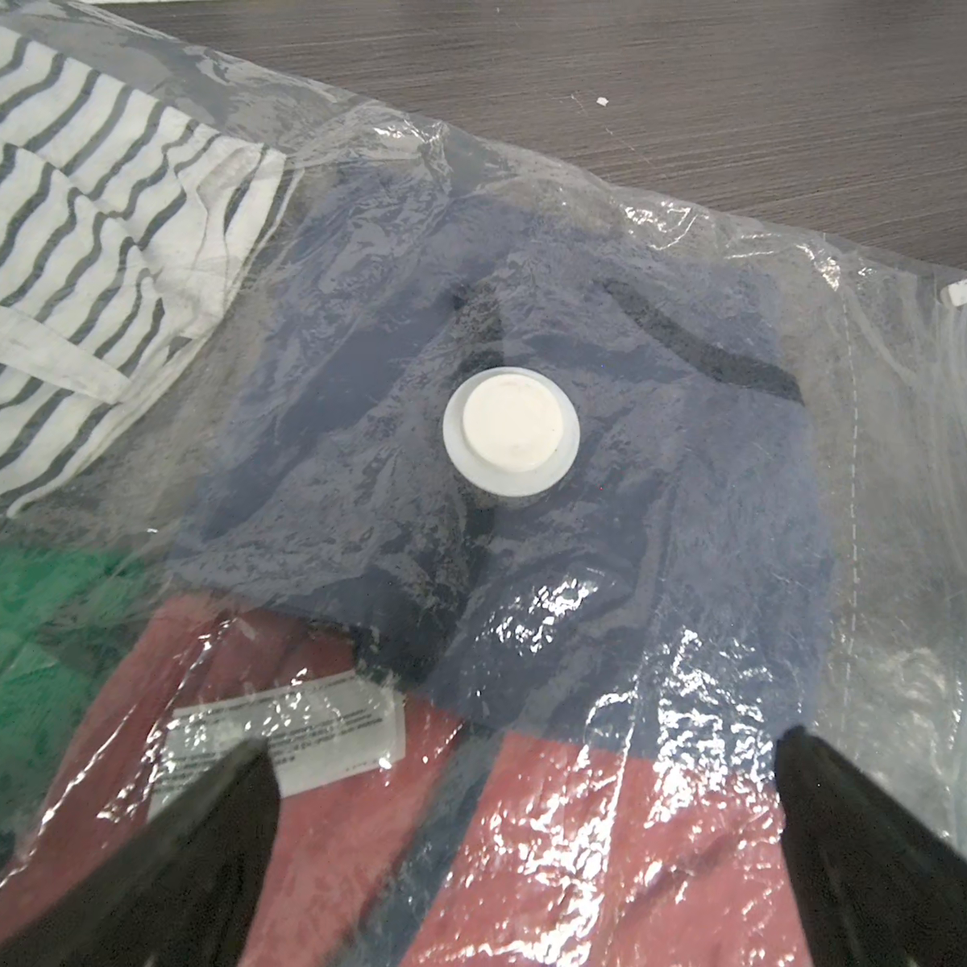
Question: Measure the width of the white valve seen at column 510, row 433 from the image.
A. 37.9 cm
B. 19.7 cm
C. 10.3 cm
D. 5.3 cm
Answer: D. 5.3 cm

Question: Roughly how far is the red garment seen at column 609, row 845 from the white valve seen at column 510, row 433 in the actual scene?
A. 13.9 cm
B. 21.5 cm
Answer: A. 13.9 cm

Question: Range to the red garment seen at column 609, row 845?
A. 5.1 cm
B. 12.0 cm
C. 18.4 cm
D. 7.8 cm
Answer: C. 18.4 cm

